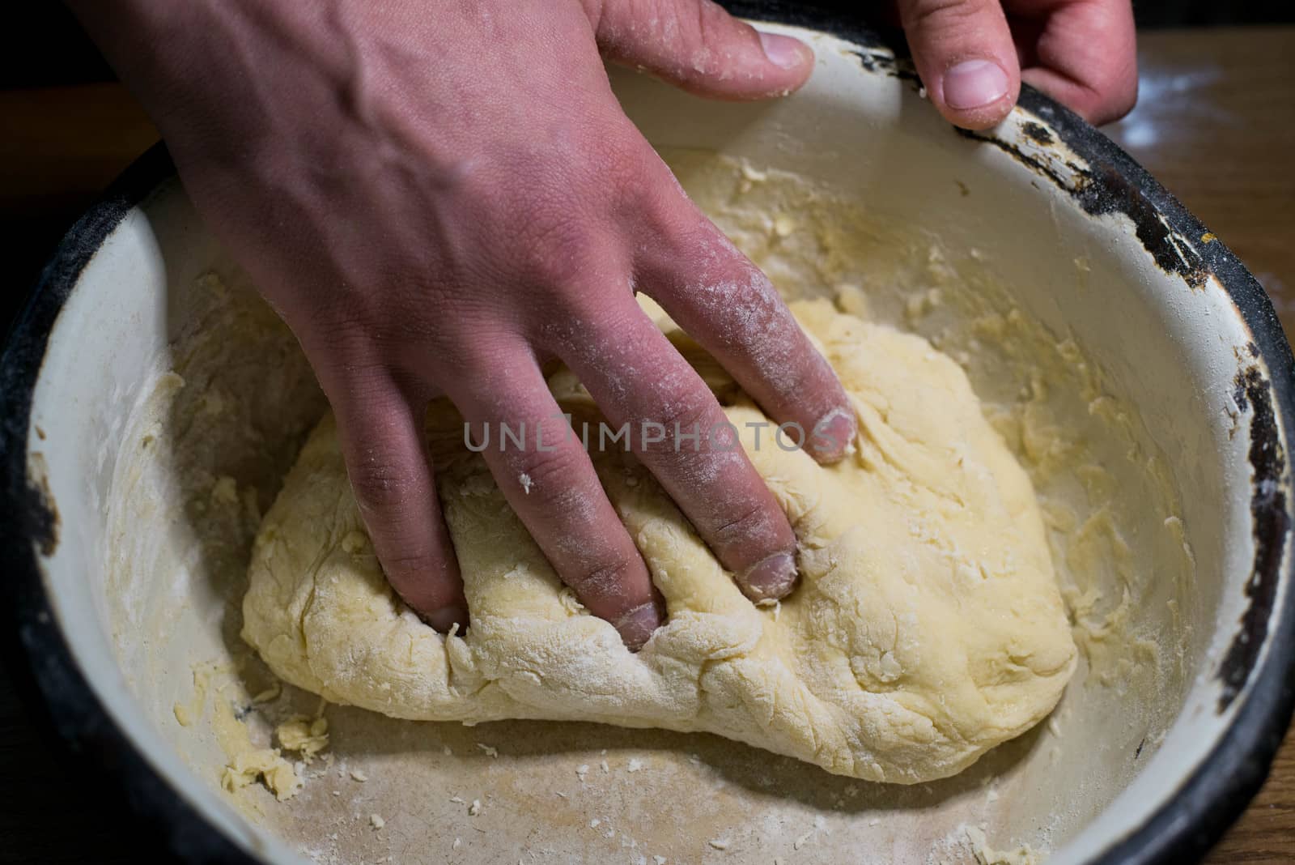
[INFO] length estimate for the raw dough ball @ column 787, row 676: 10.0 in
